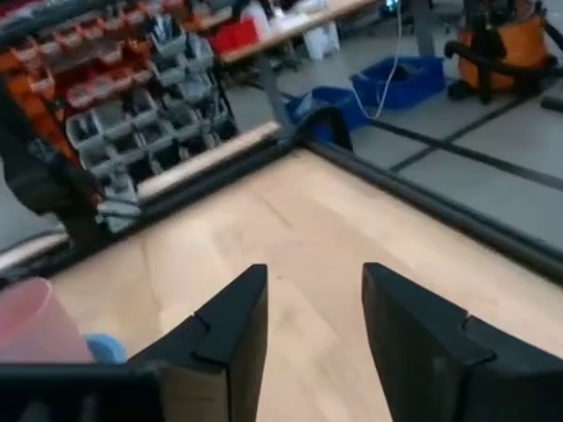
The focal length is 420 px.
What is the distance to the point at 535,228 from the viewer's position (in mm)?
1523

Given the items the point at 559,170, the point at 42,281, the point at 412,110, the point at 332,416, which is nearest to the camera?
the point at 332,416

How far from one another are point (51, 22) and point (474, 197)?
205.5cm

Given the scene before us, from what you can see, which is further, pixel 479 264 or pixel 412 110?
pixel 412 110

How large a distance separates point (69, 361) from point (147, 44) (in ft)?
6.48

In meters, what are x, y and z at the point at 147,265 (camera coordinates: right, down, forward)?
(-0.176, 0.072, 0.544)

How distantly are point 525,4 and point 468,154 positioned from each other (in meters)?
0.93

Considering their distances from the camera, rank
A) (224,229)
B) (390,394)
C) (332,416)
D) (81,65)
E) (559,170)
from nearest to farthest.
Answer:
(390,394) → (332,416) → (224,229) → (559,170) → (81,65)

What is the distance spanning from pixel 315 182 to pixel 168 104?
1.84 meters

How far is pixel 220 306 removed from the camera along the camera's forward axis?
78 millimetres

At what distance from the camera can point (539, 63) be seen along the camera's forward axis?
2.34 m

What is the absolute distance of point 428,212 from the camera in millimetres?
451

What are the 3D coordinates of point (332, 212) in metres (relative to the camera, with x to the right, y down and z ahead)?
(0.061, 0.002, 0.510)

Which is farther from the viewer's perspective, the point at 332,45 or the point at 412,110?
the point at 332,45

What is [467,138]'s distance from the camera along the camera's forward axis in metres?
2.19

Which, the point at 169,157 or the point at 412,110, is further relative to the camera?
the point at 412,110

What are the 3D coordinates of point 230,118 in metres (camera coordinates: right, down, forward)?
(-0.291, -0.533, 2.383)

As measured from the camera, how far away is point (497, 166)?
1906 millimetres

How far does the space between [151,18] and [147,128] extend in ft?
1.79

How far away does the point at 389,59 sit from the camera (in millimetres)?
3012

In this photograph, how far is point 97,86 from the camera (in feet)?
6.89

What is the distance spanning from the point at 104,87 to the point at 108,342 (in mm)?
1991

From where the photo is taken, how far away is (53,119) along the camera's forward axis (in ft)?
6.95
